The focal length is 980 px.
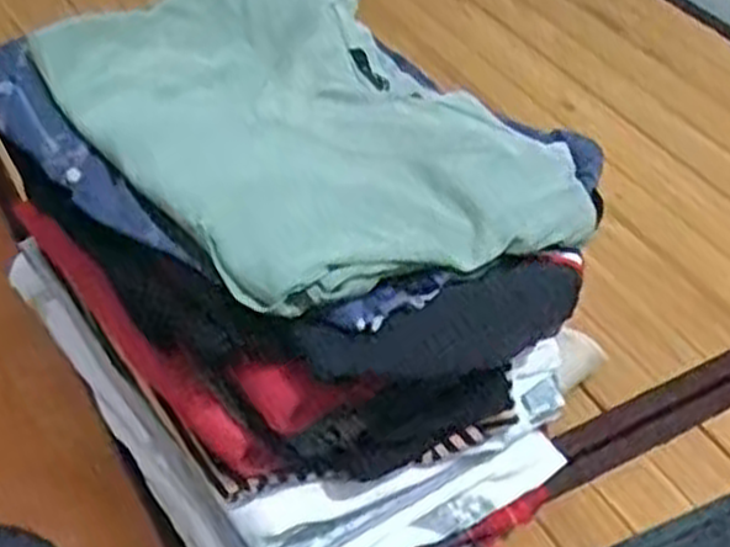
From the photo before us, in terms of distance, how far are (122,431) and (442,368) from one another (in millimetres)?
248

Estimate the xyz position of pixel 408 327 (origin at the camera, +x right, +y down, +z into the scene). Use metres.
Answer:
(0.020, 0.025, 0.460)

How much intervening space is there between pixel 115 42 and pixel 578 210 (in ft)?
0.914

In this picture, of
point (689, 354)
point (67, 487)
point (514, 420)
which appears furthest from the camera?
point (67, 487)

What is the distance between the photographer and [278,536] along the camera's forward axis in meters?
0.518

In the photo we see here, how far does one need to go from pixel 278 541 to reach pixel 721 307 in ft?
1.449

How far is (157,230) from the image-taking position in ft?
1.530

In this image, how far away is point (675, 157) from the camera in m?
0.940

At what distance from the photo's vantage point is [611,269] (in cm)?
77.2

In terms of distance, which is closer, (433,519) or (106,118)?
(106,118)

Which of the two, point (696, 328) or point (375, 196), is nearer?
point (375, 196)

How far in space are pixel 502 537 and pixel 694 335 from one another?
257mm

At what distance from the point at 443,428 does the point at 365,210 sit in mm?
135

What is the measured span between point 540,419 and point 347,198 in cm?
20.8

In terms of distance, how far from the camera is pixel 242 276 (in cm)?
42.4

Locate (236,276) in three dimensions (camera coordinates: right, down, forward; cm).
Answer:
(-5.6, 0.1, 42.5)

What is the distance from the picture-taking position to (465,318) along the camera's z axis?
47.9 cm

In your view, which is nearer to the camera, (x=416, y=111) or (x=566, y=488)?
(x=416, y=111)

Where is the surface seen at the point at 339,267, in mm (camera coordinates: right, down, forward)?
(-11, -2, 429)

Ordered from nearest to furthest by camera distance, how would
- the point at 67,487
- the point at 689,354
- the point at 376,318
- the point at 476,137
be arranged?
the point at 376,318 → the point at 476,137 → the point at 689,354 → the point at 67,487

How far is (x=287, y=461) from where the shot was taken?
1.593 ft

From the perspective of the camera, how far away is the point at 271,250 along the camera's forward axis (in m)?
0.430

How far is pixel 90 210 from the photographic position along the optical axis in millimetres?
509
